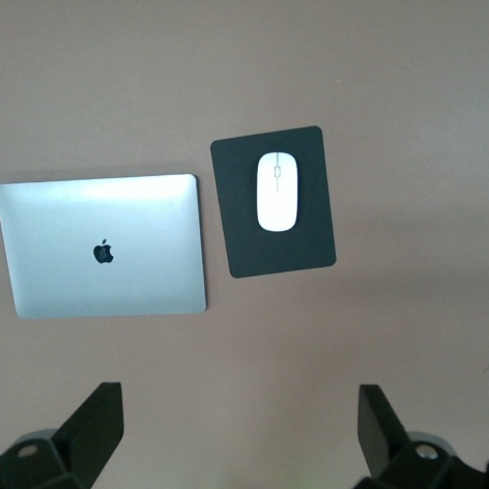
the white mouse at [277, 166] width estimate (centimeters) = 6
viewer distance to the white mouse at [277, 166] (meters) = 0.57
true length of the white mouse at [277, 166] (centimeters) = 11
